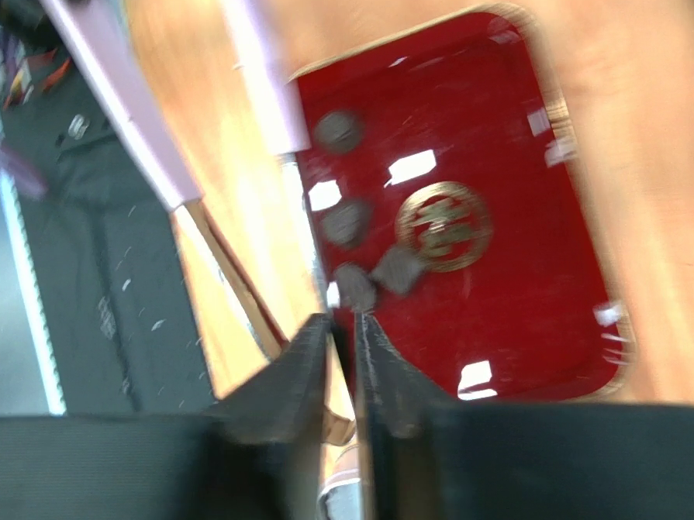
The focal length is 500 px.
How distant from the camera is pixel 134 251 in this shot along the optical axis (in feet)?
1.163

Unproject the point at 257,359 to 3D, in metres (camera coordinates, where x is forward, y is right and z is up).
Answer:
(0.339, -0.061, -0.068)

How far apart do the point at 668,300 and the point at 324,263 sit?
8.16 inches

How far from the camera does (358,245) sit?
32.4 centimetres

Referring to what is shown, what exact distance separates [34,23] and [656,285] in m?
0.425

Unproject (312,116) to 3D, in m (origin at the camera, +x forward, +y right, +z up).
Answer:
(0.334, -0.023, 0.095)

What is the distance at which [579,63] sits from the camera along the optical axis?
0.306 m

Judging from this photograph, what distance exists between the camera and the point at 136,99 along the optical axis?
0.453ft

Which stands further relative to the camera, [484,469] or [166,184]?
[166,184]

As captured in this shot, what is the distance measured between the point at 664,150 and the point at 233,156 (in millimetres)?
271

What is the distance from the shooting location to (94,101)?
1.186ft

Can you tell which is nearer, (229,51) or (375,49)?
(375,49)

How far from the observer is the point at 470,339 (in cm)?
31.2

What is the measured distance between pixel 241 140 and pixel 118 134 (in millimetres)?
94

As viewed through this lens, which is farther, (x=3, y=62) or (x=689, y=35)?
(x=3, y=62)

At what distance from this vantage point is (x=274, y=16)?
1.123 ft

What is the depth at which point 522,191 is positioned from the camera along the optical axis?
30.8cm

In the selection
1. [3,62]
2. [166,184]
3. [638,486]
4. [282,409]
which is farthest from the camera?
[3,62]

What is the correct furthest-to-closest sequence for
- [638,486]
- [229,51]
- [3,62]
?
[3,62], [229,51], [638,486]

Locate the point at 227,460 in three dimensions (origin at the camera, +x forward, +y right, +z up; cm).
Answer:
(4.4, -1.1, -1.8)

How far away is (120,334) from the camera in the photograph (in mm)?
354

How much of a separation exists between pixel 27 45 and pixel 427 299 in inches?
12.76
